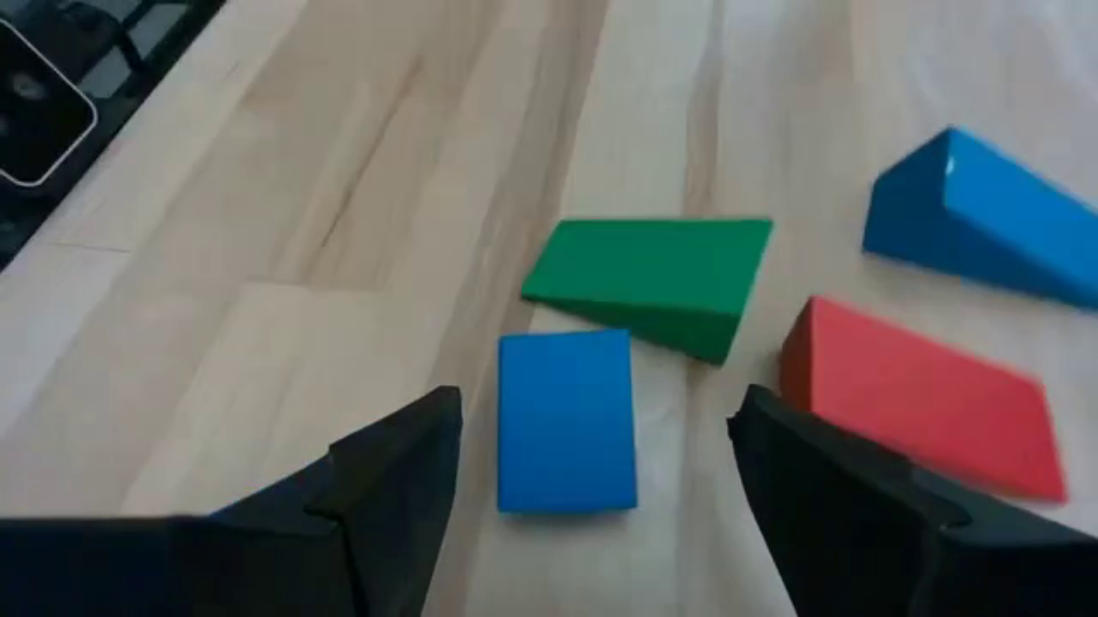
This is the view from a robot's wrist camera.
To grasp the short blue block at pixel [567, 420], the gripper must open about 2.9 centimeters.
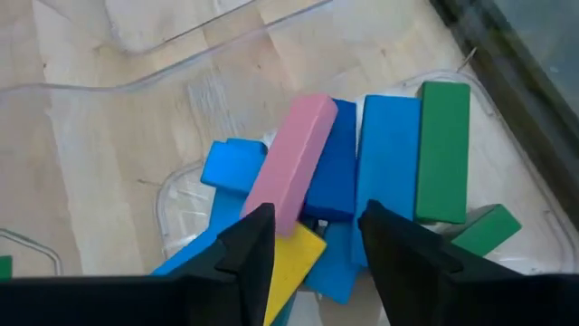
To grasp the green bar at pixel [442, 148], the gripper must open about 2.5 centimeters.
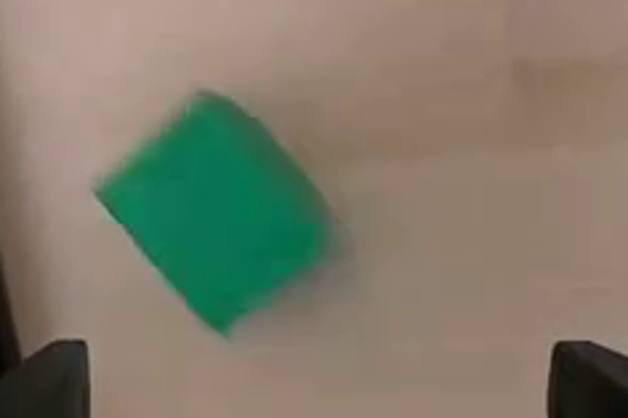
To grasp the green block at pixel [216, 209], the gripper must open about 3.8 centimeters.
